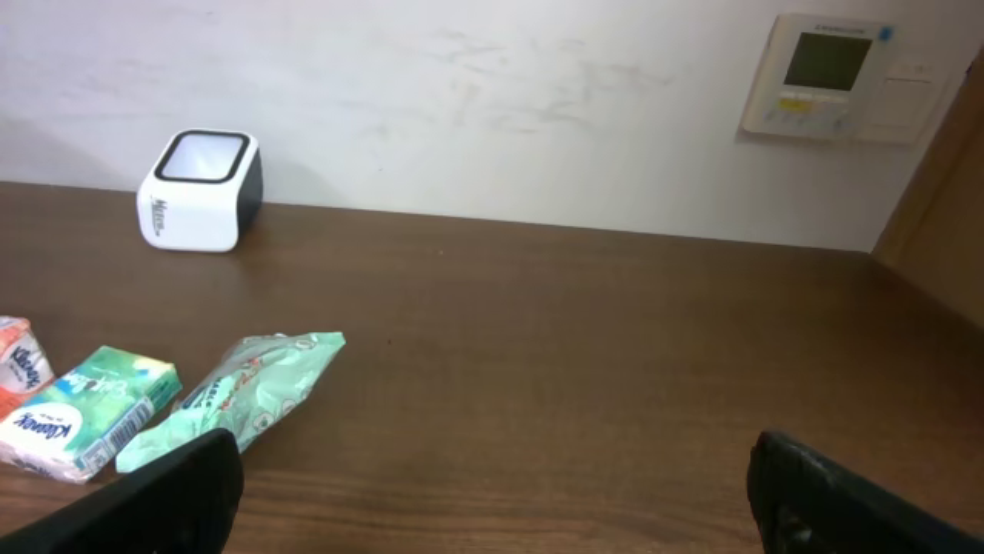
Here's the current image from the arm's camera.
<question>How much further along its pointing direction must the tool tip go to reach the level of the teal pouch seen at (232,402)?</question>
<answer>roughly 14.3 centimetres</answer>
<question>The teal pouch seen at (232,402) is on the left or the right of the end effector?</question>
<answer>left</answer>
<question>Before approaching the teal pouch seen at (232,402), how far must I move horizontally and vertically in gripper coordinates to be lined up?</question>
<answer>left 13.9 centimetres / down 10.3 centimetres</answer>
